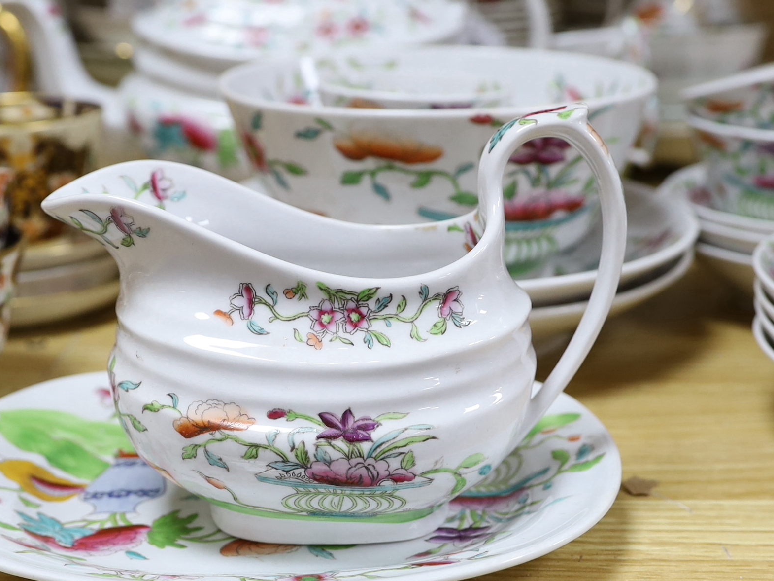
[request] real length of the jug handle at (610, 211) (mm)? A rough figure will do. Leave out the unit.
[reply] 84
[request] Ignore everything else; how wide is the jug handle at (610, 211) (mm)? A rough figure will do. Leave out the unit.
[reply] 40
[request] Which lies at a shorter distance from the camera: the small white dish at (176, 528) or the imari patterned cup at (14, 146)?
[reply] small white dish
